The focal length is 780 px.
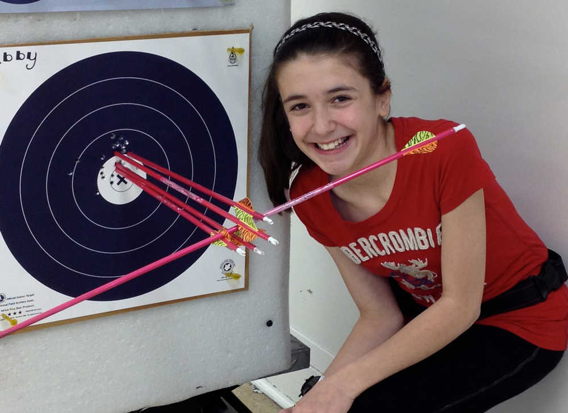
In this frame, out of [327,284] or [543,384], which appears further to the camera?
[327,284]

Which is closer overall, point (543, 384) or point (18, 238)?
point (18, 238)

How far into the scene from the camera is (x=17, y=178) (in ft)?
3.64

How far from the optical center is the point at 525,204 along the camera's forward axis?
1.42 m

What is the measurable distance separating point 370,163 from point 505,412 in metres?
0.62

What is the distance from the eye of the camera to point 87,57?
1.11 meters

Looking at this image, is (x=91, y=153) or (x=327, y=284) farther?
(x=327, y=284)

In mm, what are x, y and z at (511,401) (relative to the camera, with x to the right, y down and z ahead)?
(437, 376, 1498)

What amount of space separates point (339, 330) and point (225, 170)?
2.79ft

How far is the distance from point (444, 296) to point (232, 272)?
358 mm

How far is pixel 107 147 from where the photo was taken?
1.17 m

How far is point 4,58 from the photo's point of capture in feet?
3.45

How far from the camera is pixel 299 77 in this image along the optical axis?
114 centimetres

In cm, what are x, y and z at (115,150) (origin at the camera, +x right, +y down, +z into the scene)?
(-26, -9, 118)

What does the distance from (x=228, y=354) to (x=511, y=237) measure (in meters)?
0.53

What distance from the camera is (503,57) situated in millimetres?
1398

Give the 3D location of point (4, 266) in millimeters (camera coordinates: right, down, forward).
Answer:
(-405, 87, 1129)

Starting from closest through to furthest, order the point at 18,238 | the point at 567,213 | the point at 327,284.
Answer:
the point at 18,238 → the point at 567,213 → the point at 327,284

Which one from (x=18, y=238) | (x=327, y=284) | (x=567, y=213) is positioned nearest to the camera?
(x=18, y=238)

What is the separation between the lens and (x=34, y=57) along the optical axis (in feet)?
3.51

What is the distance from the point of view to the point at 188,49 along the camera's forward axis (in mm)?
1185

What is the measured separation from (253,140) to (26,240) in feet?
1.30

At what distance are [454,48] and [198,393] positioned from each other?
2.64ft
